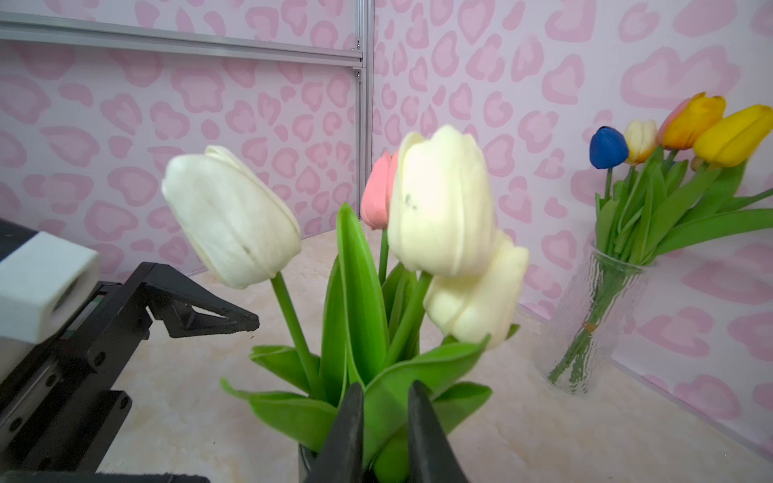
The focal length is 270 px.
**Question:** Relative position in the image: is the stem seen at [318, 388] right or left of the yellow tulip seen at [699, 113]?
**Answer:** left

**Question:** To end up at the yellow tulip seen at [699, 113], should the cream tulip seen at [237, 222] be nudged left or right?
**Answer:** right

**Question:** With the cream-headed tulip seen at [441, 207] as the destination, does the yellow tulip seen at [699, 113] travel closer to the camera or farther from the camera?
**Answer:** closer

**Question:** Against the yellow tulip seen at [699, 113], is the cream-headed tulip seen at [441, 207] down or up in the picture?
**Answer:** down

